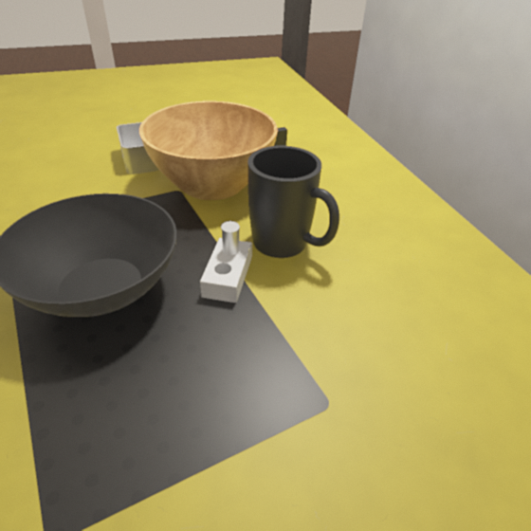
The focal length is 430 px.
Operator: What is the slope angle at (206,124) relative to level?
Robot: 67 degrees.
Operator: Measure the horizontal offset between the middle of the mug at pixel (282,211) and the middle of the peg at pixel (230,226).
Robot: 6.6 cm.
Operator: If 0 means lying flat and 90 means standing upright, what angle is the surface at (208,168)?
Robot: 77 degrees.
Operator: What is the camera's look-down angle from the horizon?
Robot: 41 degrees.
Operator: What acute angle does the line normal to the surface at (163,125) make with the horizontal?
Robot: 17 degrees.
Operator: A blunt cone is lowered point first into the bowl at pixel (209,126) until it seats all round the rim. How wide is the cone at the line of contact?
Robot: 15.4 cm.
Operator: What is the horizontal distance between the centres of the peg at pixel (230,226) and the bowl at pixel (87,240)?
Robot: 12.7 cm.
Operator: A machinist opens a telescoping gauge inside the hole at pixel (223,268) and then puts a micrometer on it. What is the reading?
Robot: 1.7 cm.
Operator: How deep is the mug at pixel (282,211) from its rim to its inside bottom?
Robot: 9.2 cm.
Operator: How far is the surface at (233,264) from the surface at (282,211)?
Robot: 6.7 cm.
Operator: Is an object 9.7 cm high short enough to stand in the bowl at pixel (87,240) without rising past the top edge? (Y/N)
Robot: N.
